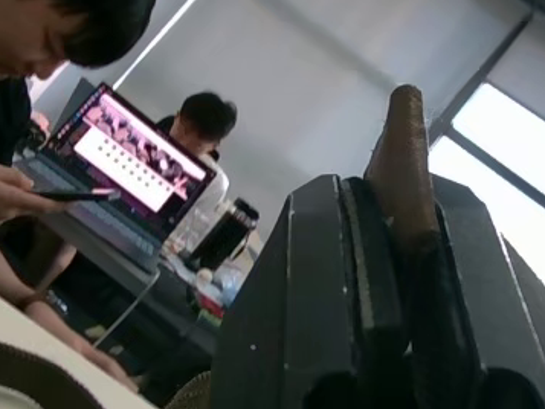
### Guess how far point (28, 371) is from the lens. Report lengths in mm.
Roughly 440 mm

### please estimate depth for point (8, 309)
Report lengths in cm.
Roughly 56.6 cm

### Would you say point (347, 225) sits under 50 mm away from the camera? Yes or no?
No

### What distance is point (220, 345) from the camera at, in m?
Roughly 0.067 m

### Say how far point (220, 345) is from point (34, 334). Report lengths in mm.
Roughly 538 mm

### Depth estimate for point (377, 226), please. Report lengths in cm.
Roughly 7.3 cm

